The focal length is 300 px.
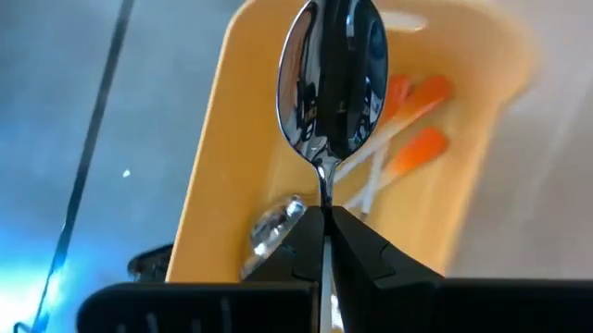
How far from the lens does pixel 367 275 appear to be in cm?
6.1

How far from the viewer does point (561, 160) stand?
0.18 metres

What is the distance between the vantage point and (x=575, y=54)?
173 mm

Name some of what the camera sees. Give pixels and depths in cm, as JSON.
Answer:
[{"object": "silver spoon", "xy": [334, 84], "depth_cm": 9.8}]

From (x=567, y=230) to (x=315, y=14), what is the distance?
19.2 centimetres

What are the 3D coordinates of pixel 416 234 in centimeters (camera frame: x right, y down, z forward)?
(8.0, 4.4, 20.2)

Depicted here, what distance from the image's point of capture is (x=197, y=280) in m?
0.18

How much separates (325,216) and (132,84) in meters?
0.28

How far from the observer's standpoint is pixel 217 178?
0.18 metres

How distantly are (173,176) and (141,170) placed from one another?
0.04 meters

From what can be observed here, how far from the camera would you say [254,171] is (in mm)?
215

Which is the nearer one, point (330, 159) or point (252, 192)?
point (330, 159)

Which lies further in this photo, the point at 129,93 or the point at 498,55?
the point at 129,93

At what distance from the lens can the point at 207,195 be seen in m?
0.18

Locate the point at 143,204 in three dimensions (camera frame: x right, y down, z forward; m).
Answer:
(-0.150, 0.035, 0.289)

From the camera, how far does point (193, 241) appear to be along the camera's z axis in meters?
0.18

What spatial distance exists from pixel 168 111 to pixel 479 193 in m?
0.26

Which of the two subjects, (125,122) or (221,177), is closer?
(221,177)
